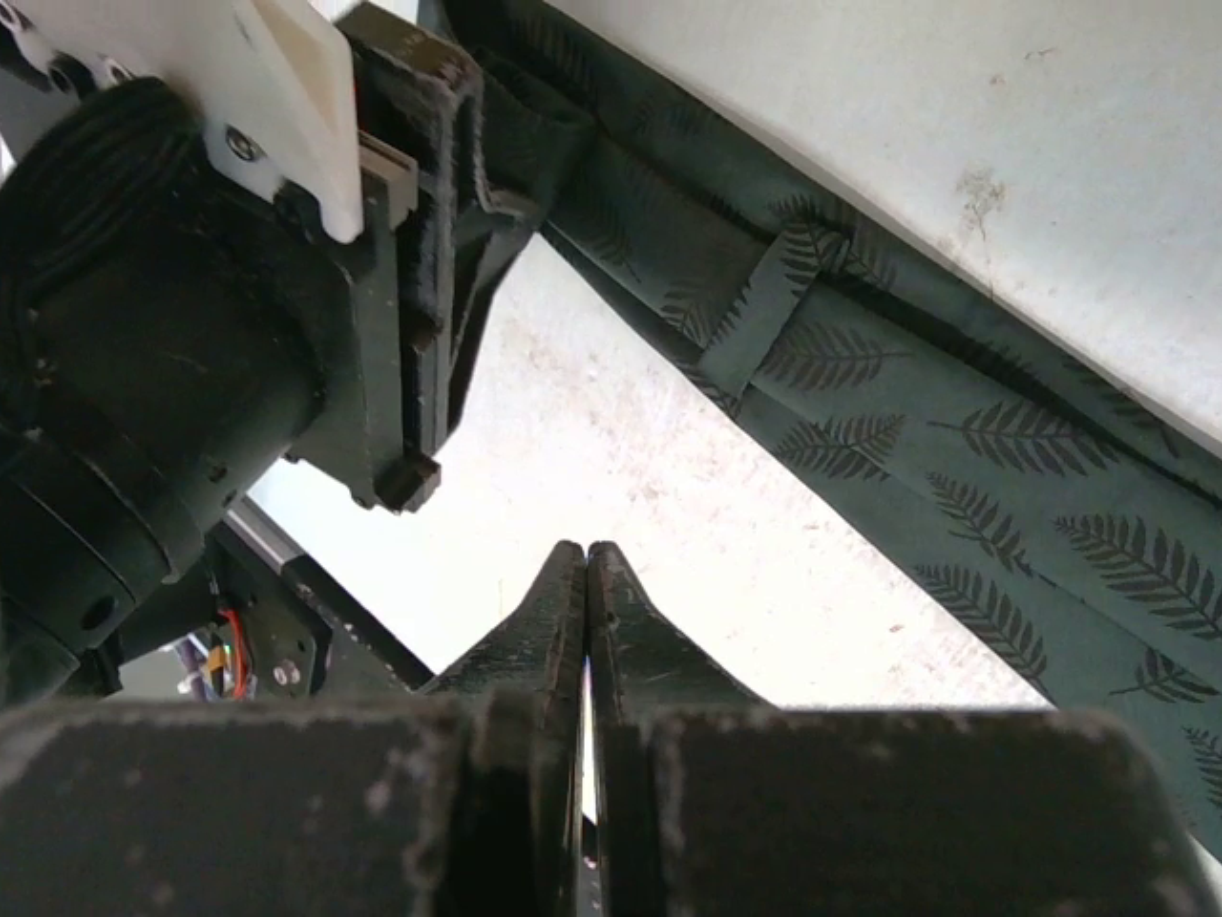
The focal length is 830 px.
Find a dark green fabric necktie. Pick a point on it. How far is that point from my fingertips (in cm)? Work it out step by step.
Where the fingertips would meet: pixel (585, 558), depth: about 14.9 cm
Dark green fabric necktie: pixel (1169, 600), depth: about 17.6 cm
Ahead = object depth - fingertip depth = 17.6 - 14.9 = 2.7 cm
Right of the fingertips: about 12.6 cm
Down from the fingertips: about 1.3 cm
Distance = sqrt(ahead^2 + right^2 + down^2) = sqrt(2.7^2 + 12.6^2 + 1.3^2) = 13.0 cm
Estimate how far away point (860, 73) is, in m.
0.19
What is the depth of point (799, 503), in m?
0.23
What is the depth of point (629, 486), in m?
0.27
